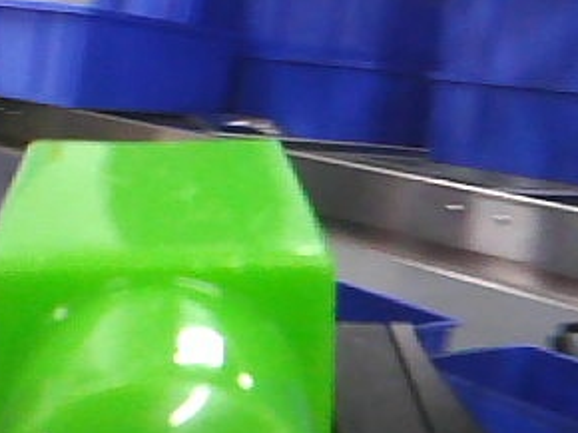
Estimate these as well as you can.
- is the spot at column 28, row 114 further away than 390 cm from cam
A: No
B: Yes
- A: No
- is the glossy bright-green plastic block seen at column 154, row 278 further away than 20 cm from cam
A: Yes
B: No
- B: No
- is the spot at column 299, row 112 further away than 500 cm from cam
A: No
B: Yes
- A: No
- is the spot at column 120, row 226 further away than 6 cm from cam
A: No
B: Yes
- B: Yes
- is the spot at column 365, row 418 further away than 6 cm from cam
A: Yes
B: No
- A: Yes
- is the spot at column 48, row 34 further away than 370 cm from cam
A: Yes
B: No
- B: No
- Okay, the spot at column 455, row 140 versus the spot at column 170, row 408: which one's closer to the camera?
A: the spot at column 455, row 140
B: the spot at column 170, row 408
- B: the spot at column 170, row 408
